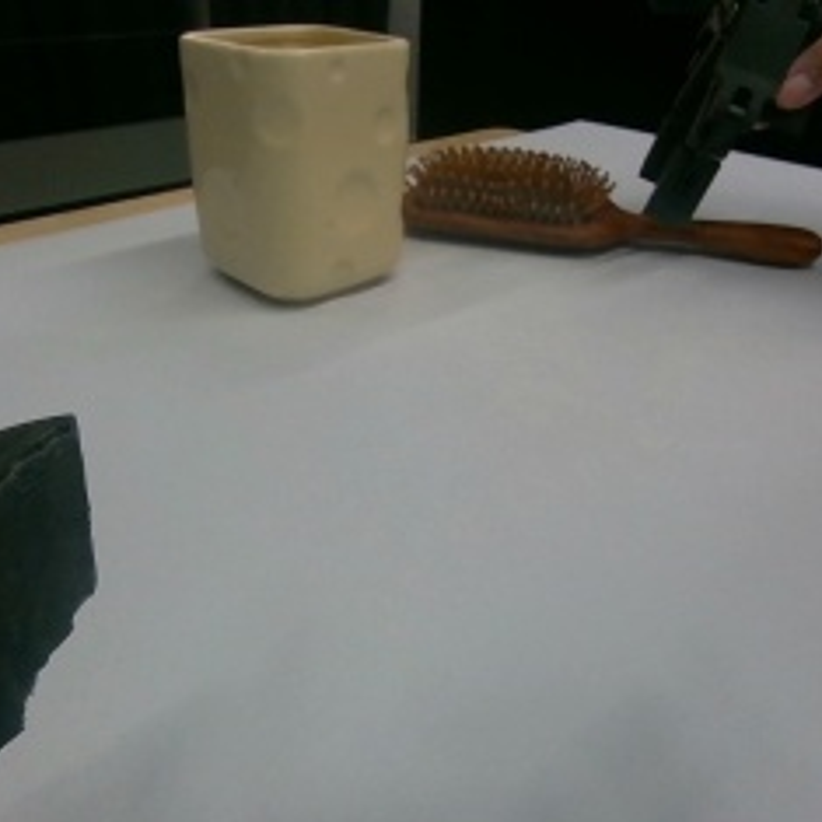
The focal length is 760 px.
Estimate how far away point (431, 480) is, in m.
0.243
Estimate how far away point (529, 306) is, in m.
0.363
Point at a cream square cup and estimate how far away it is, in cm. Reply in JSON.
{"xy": [295, 89], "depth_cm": 30.2}
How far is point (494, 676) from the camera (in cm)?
17.9
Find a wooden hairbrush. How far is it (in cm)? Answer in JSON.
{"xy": [491, 194], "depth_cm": 41.7}
